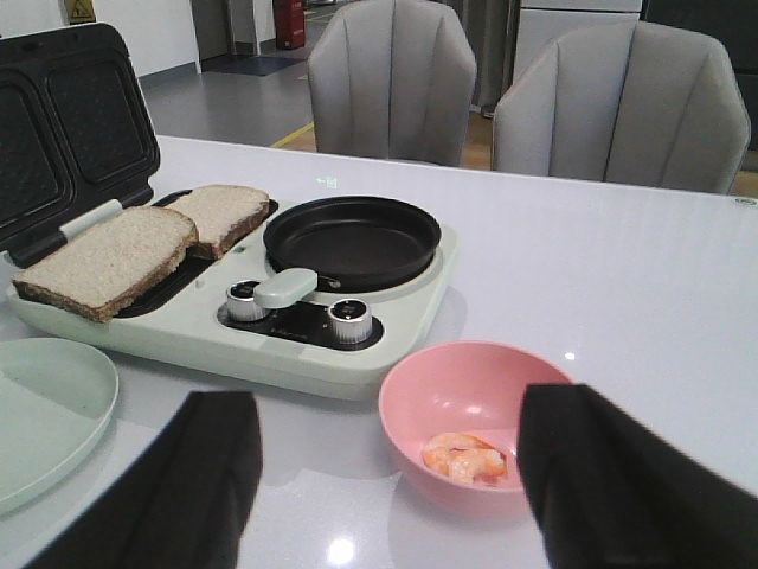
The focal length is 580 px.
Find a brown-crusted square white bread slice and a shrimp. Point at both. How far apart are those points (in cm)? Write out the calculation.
Brown-crusted square white bread slice: pixel (120, 257), depth ~ 49.3 cm
Shrimp: pixel (462, 456), depth ~ 36.6 cm
Offset across the image ~ 30.1 cm
Depth offset = 49.3 - 36.6 = 12.7 cm
Total distance = sqrt(offset across the image**2 + depth offset**2) = sqrt(30.1**2 + 12.7**2) = 32.7 cm
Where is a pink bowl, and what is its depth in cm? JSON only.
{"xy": [464, 385], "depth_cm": 41.4}
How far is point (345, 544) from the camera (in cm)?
34.8
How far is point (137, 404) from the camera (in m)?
0.45
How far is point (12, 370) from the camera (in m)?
0.48
